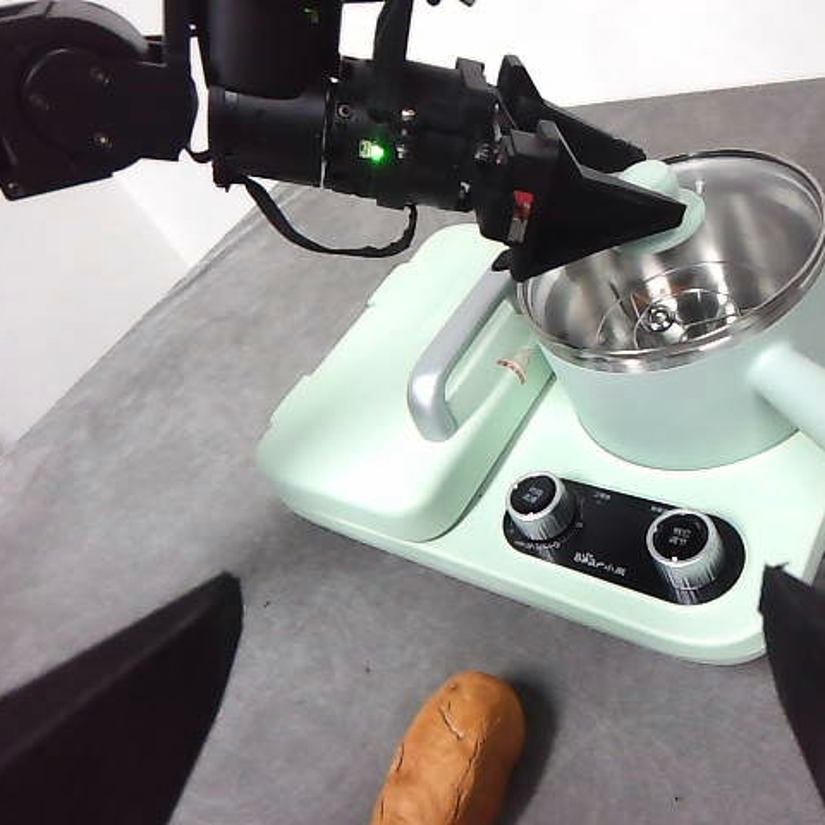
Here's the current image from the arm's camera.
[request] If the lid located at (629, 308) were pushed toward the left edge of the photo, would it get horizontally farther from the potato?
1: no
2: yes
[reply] 1
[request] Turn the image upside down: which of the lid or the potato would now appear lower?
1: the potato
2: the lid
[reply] 2
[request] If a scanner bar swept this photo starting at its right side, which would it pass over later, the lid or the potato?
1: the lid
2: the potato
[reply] 2
